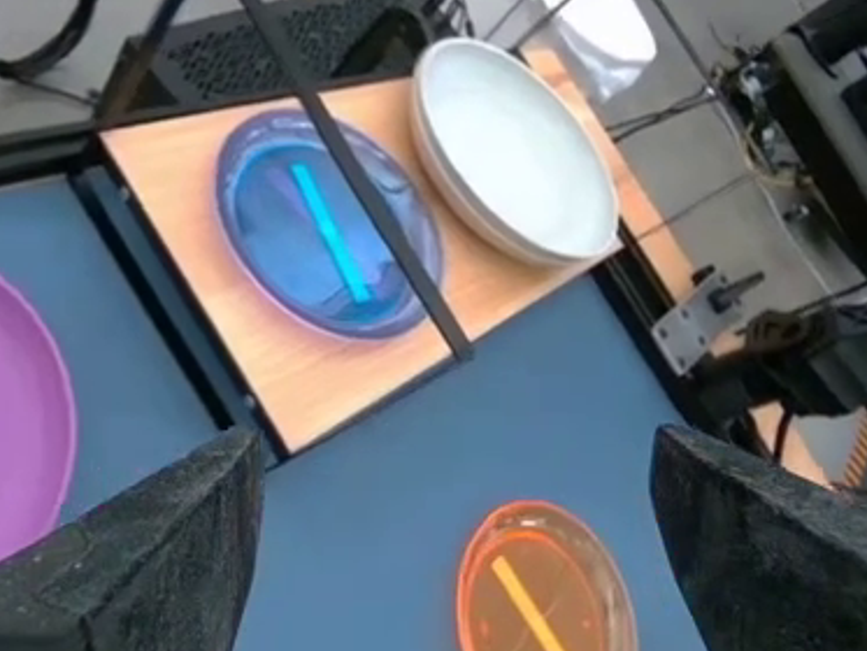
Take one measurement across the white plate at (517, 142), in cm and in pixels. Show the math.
True size ≈ 19.2 cm
Edge pixels: (424, 49), (592, 263)
Size in pixels = √((592 − 424)² + (263 − 49)²) = 272 px
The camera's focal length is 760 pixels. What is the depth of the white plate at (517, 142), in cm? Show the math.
Distance = focal length × true size ÷ size in pixels = 760 × 19.2 ÷ 272 = 53.6 cm
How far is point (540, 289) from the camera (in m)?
0.571
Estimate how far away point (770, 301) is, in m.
0.795
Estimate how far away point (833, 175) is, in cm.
87.3
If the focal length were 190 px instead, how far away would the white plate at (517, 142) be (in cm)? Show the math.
Distance = focal length × true size ÷ size in pixels = 190 × 19.2 ÷ 272 = 13.4 cm
